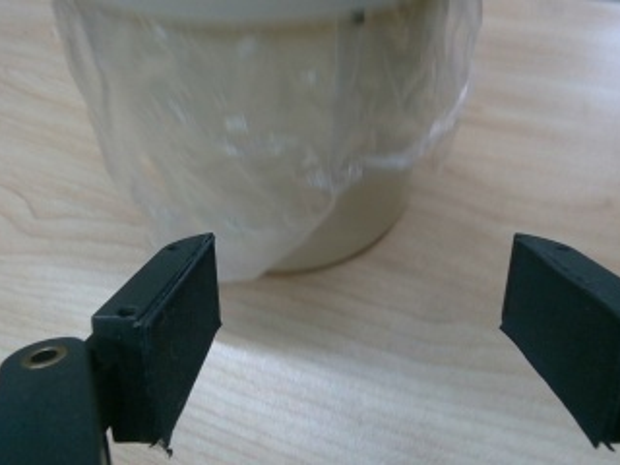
Is point (411, 427) further back in the scene than point (173, 144)? Write 1 for yes and 0 for no.
1

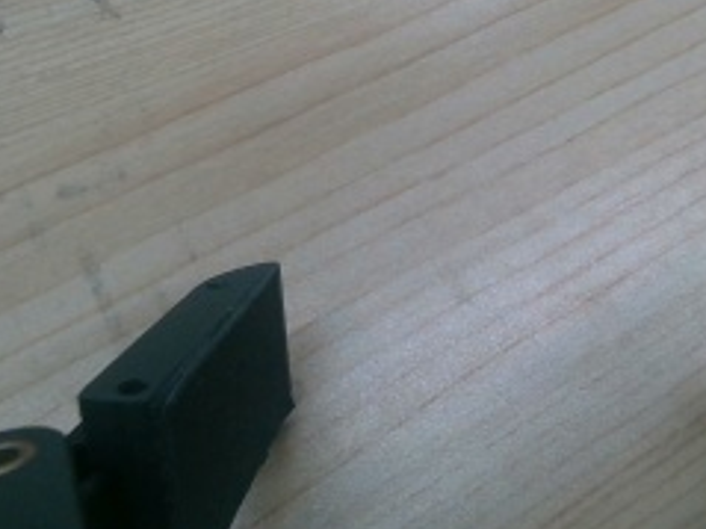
Is point (639, 104) further back in the scene than point (438, 400)? Write 1 for yes and 0 for no.
1

